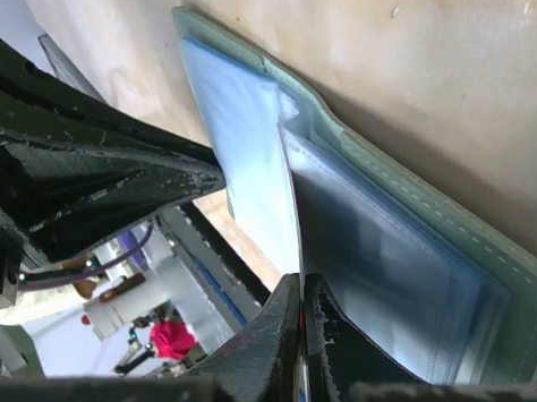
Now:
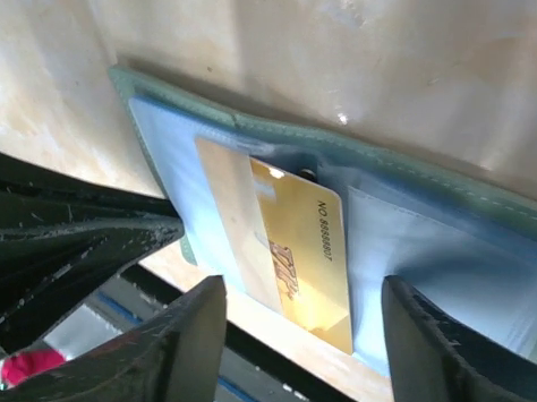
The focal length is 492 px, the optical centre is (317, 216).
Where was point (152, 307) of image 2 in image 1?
[229, 282]
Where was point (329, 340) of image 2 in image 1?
hidden
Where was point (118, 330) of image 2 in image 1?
[210, 302]
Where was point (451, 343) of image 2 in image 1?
on the gripper
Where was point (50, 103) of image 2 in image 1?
[154, 66]
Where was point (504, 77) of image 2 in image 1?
out of view
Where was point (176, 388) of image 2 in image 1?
on the gripper
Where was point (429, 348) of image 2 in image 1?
on the gripper
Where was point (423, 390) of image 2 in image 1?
on the gripper
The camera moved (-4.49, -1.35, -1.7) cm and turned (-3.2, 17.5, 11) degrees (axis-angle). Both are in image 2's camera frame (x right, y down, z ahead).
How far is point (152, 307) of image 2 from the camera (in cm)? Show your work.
In image 1: (229, 282)
Lens distortion: small
Corrected for the turn = (229, 282) rotated by (3.2, -17.5, -11) degrees = (75, 292)
Disparity in x = 75 - 152 = -77 px
Pixels from centre = 75 - 317 = -242 px
Depth = (focal length * move right - pixels from centre * move ahead) / disparity = (492 * (-4.49) - (-242) * (-1.7)) / (-77) = (-2209.08 - 411.4) / (-77) = -2620.48 / (-77) = 34.0 cm
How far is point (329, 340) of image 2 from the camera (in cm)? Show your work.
In image 1: hidden, so can't triangulate
Estimated depth ~ 19.3 cm
